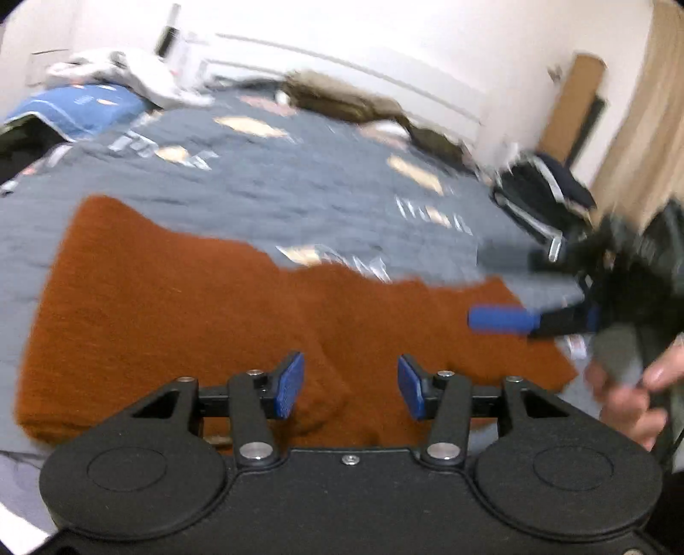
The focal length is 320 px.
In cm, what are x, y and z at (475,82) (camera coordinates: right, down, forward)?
(78.5, -126.9, 162.8)

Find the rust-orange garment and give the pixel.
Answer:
(205,325)

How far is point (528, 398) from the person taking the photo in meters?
0.08

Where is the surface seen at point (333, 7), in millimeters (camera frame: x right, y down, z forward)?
(-97, -1492, 1254)

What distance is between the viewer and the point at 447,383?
0.10 metres

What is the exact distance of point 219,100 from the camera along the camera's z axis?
994 millimetres

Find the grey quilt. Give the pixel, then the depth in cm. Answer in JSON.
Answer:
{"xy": [299, 188], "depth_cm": 50.0}

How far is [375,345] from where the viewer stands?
0.26 metres

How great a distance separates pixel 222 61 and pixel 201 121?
1.08m

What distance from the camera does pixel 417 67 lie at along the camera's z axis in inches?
59.81

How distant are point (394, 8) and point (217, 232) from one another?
1824 mm

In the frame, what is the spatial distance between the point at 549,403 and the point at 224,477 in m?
0.08

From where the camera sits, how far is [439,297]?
0.35 metres

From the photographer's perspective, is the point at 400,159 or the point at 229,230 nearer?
the point at 229,230

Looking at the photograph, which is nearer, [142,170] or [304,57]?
[142,170]

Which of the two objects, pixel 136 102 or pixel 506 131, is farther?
pixel 506 131

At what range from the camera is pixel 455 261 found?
487 mm

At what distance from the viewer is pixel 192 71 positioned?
1.35 m

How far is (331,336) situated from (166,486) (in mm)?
207
